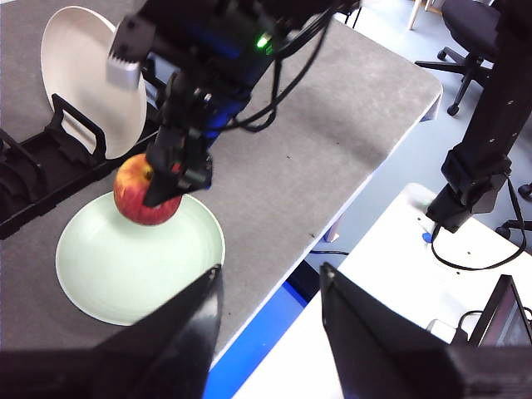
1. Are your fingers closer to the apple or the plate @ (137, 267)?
Closer one's the apple.
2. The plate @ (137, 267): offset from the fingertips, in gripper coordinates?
You'd move 174 mm left, 180 mm down and 320 mm forward.
